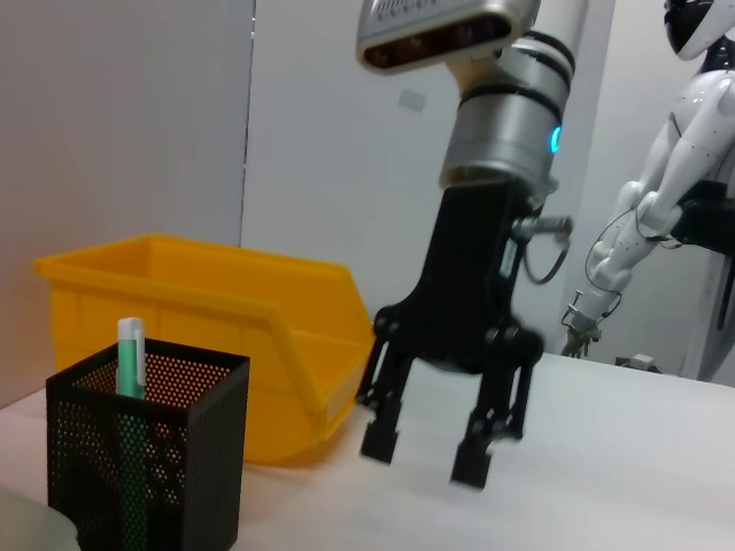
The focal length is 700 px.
Operator: depth from camera for the surface at [120, 392]
In inches, please. Answer in a sentence.
Robot: That's 14.7 in.
Operator: Tell me whether the surface at [270, 184] is closer to the camera than the surface at [510, 493].
Robot: Nope.
Operator: Which is nearer to the camera, would you say: the surface at [645, 381] or the surface at [531, 480]? Tell me briefly.
Robot: Looks like the surface at [531, 480].
Operator: I'd like the distance from the camera to the surface at [299, 502]. In inches, please. Tell me briefly.
Robot: 17.6 in.
Operator: At what distance from the camera does the surface at [695, 86] appear (inches)? Tell me briefly.
Robot: Looks like 78.0 in.
